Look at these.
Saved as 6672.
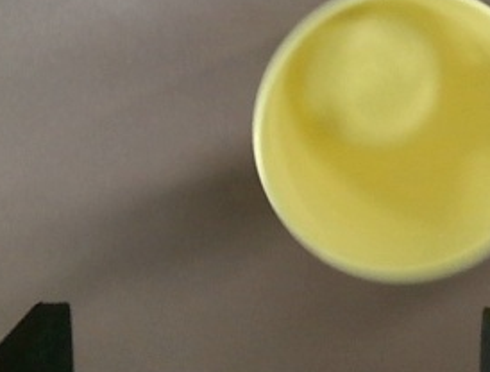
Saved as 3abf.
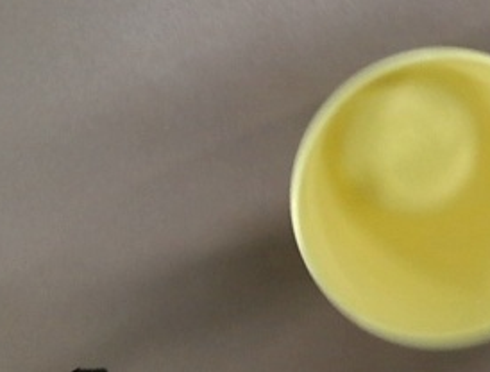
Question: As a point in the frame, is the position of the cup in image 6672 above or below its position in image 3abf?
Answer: above

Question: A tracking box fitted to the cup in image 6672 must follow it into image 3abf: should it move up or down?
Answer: down

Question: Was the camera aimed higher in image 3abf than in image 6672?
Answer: yes

